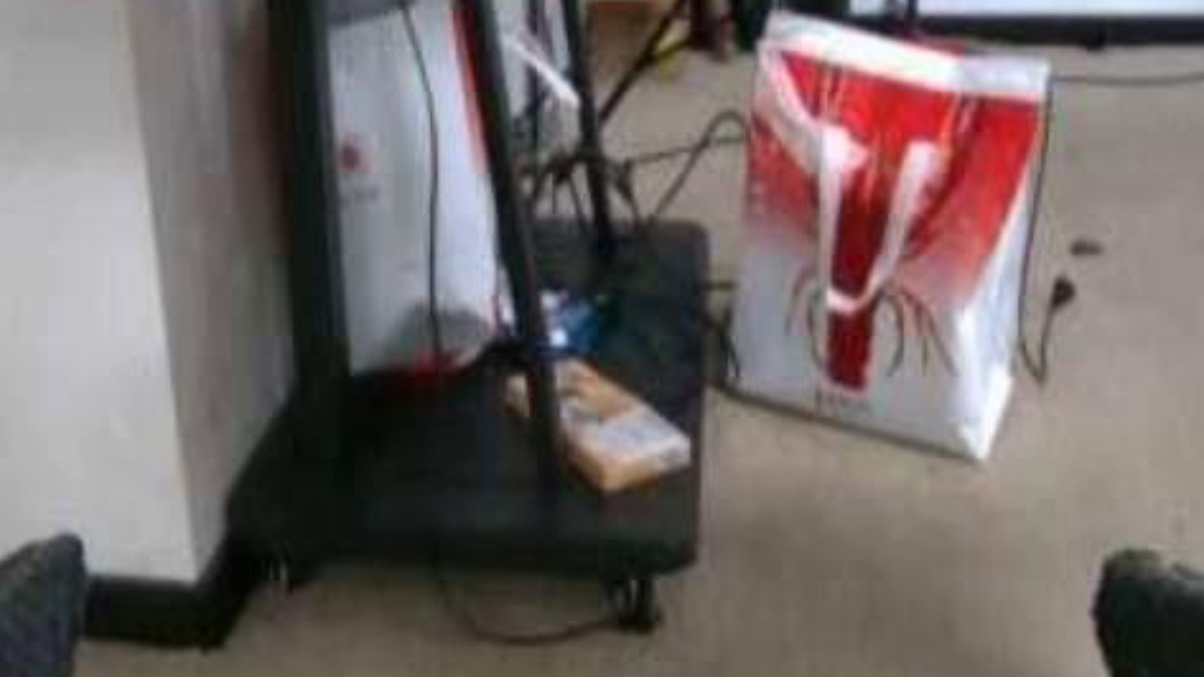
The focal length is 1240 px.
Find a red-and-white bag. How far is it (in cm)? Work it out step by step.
Location: (887, 146)
Endpoints: (746, 221), (1024, 255)
Apparent span = √((1024 - 746)² + (255 - 221)²) = 280 px
Actual span ≈ 26.9 cm
Depth = focal length × actual span / apparent span = 1240 × 26.9 / 280 = 119.1 cm
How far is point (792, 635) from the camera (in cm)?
103.0
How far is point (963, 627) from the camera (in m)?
1.03
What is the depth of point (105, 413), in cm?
97.7
